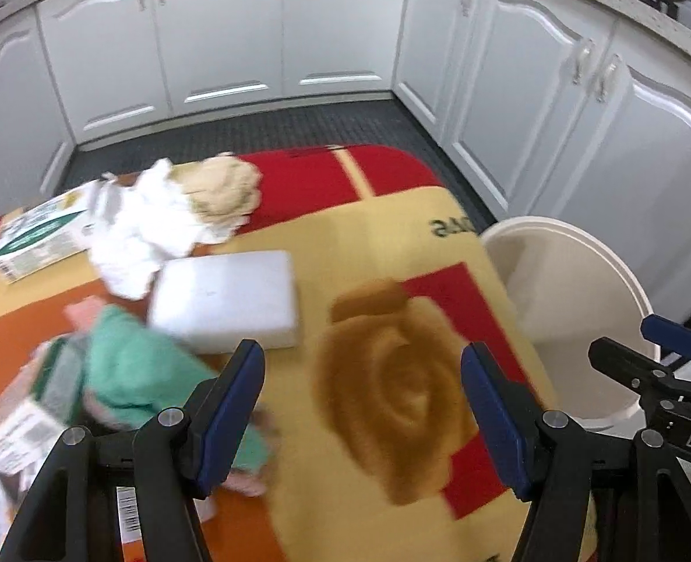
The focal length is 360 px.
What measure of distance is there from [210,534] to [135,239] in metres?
0.20

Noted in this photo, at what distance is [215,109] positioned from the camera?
1217mm

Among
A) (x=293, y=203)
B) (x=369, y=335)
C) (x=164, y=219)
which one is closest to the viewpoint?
(x=369, y=335)

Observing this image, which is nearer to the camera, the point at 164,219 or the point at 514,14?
the point at 164,219

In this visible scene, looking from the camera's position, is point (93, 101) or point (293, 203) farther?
point (93, 101)

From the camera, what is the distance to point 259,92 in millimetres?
1214

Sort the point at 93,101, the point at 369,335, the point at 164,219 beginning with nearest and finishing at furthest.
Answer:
the point at 369,335, the point at 164,219, the point at 93,101

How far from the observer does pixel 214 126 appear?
1221mm

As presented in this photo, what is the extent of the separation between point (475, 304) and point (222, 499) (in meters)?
0.20

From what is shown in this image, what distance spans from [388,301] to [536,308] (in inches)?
14.66

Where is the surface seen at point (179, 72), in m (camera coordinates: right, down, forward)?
(-0.614, -0.742, 1.037)

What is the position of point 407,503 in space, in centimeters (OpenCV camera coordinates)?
(3.1, 11.8, 16.1)

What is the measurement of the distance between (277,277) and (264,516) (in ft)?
0.44

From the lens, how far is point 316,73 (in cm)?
122.2

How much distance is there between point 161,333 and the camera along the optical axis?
6.79 inches

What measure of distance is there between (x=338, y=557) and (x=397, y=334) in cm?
13.7

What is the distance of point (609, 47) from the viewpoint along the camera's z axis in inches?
16.22

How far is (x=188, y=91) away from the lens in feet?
3.66

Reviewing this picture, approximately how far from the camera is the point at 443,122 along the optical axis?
106.9 centimetres

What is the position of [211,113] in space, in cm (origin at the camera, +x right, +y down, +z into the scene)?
(-53.3, -64.6, 122.3)

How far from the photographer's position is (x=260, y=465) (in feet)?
0.50

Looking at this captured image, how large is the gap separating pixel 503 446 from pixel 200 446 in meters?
0.07
